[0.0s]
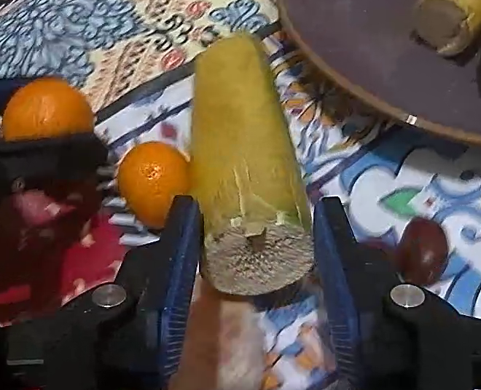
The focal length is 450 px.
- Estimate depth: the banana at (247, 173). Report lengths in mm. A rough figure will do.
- 136 mm
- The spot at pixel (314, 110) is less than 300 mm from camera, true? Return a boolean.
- true
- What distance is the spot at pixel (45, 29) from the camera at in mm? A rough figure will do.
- 216 mm
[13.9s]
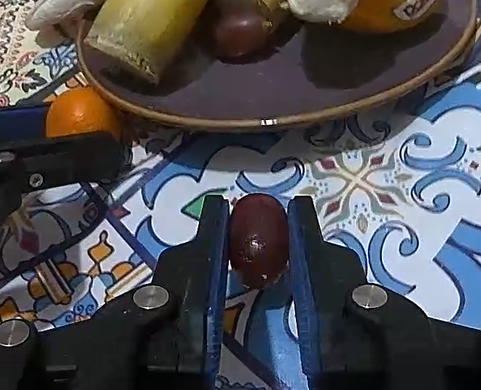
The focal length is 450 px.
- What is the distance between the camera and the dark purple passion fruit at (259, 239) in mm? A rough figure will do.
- 116 mm
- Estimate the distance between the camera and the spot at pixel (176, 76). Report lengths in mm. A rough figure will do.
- 183 mm
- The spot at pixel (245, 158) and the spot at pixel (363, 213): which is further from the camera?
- the spot at pixel (245, 158)
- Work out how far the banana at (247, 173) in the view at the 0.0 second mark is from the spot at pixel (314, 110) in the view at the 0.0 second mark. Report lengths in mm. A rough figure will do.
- 76 mm
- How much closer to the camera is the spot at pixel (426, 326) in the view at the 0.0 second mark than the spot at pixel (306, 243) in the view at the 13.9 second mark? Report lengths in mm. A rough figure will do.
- 28 mm
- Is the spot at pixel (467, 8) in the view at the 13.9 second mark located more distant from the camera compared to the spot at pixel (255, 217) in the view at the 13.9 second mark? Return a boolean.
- true
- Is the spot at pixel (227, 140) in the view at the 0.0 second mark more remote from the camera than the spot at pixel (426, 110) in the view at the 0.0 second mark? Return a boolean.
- false
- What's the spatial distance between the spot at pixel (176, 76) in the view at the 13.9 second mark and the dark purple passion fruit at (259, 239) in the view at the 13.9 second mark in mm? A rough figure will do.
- 96 mm
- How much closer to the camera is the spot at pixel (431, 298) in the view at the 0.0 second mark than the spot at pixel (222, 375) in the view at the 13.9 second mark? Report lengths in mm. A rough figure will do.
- 47 mm
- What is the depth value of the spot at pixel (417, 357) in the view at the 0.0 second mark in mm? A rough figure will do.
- 68 mm
